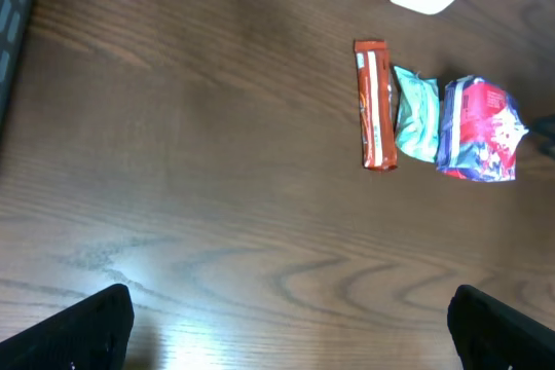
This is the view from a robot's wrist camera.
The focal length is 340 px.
Q1. Across and up/down, how far is the orange snack packet at (373,61) from where the TCP is pointing? In meters, please.
A1. 0.114 m to the right and 0.026 m up

Q2. Please say distance from gripper finger tip until the pale green packet at (416,128). In meters, please.
A2. Approx. 0.412 m

Q3. How far is the orange snack packet at (373,61) in front of your fingers, counting only the gripper's forward direction? In meters, please.
A3. Approx. 0.404 m

